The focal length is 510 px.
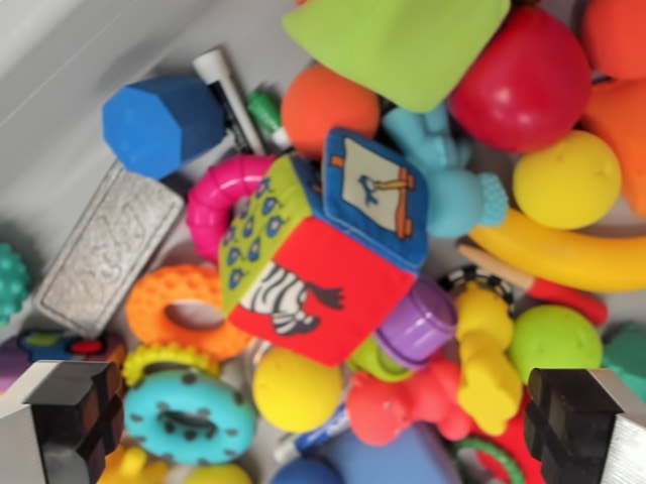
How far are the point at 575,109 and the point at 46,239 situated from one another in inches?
14.04

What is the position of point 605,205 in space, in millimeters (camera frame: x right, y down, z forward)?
(169, -23, 317)

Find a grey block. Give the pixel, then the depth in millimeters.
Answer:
[111, 247], 343 millimeters

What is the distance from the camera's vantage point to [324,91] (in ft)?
0.959

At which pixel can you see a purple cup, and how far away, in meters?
(419, 323), 0.325 meters

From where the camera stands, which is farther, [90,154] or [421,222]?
[90,154]

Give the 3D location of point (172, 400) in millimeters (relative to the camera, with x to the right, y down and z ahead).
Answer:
(-106, 106, 345)

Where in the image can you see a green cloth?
(399,40)

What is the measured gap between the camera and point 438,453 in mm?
375

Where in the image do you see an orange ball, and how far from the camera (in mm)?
(328, 106), 291 mm

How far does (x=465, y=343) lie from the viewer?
0.346 meters

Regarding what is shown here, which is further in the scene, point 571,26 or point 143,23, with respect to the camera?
point 571,26

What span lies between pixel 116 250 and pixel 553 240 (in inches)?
11.44

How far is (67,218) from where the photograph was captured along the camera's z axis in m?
0.362

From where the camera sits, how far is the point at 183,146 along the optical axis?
0.293 meters

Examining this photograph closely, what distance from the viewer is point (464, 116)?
30.4 centimetres

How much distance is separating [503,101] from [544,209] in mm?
82

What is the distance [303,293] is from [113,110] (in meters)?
0.155

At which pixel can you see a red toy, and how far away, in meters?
[389,408], 0.347 meters

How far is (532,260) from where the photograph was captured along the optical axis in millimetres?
344

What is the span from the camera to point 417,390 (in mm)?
360

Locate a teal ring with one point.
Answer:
[187, 415]

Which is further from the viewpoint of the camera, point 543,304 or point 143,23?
point 543,304
